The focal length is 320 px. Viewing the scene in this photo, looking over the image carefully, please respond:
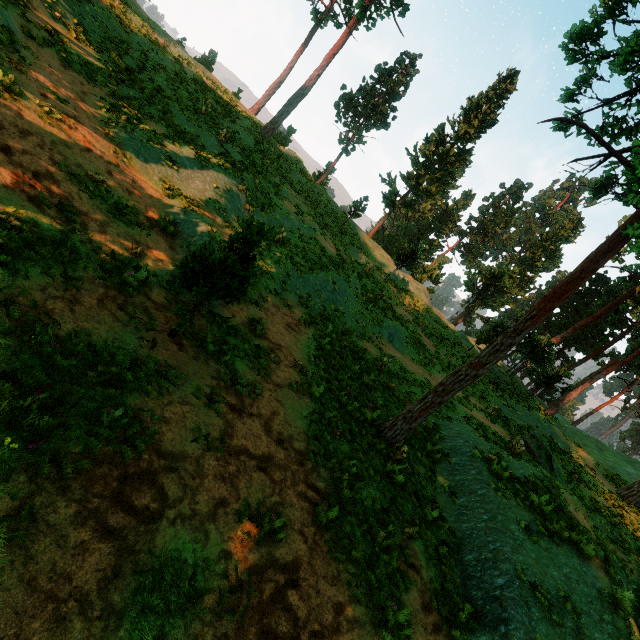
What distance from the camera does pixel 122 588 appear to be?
4.08 meters

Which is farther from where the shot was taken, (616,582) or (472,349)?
(472,349)

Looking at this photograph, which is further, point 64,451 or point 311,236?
point 311,236

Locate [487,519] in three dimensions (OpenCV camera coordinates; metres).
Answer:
(5.16, 6.15, 9.87)

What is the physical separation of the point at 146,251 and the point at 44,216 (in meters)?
2.50

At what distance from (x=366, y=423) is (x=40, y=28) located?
66.7 feet

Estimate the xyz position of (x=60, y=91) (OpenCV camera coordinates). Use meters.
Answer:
(-9.04, -7.96, 11.15)

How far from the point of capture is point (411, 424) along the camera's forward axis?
1090 centimetres

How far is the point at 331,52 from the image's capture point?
82.5ft

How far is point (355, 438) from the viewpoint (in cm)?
1013

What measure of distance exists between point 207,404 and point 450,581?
25.5 ft

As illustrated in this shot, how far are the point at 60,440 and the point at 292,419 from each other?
213 inches

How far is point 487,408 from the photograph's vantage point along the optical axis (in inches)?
921

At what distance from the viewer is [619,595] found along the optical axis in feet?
28.6

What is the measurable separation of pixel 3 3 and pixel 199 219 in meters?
9.52

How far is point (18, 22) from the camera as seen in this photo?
38.7 feet

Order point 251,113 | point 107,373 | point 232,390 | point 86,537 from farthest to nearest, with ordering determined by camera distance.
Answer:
1. point 251,113
2. point 232,390
3. point 107,373
4. point 86,537

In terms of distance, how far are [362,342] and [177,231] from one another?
9973 mm

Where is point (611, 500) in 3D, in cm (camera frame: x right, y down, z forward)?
(1744, 1080, 1914)

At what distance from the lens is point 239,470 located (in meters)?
6.63

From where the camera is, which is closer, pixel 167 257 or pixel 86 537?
pixel 86 537

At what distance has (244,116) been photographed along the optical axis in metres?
27.0

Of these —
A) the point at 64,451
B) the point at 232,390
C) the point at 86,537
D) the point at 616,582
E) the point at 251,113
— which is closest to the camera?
the point at 86,537
